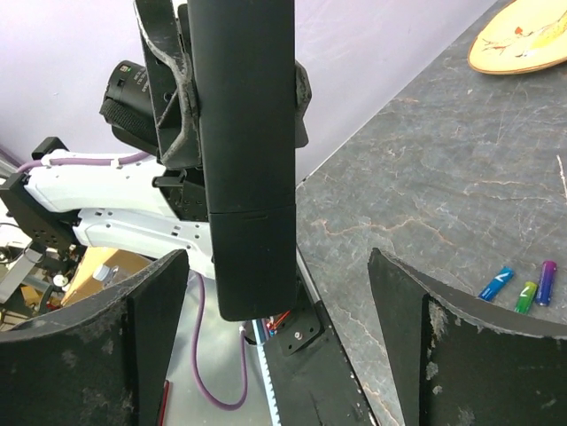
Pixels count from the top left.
Next: the spot at pixel (330, 231) or the spot at pixel (474, 138), which is closer to the camera? Format: JSON
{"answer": "spot at pixel (474, 138)"}
The spot at pixel (339, 335) from the spot at pixel (330, 231), distance? Give it in cm. A rough figure will do. Format: JSON
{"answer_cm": 18}
Give the depth of the spot at pixel (162, 40) relative to the camera. Give it in cm. A rough figure will do. Format: JSON
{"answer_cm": 18}
How much distance lies between the spot at pixel (334, 346) and the spot at pixel (474, 138), point to point? Give it in cm. A rough figure will do. Format: JSON
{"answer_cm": 34}
Estimate the camera's range to the spot at pixel (494, 29). Give it in cm. A rough figure will do. Format: JSON
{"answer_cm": 55}
The spot at pixel (458, 285) and the spot at pixel (339, 335): which is further from the camera? Format: JSON
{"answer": "spot at pixel (339, 335)"}
Can you tell how far the spot at pixel (334, 346) is from the camera? Give it in cm. A rough figure will do. Format: JSON
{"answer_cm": 44}
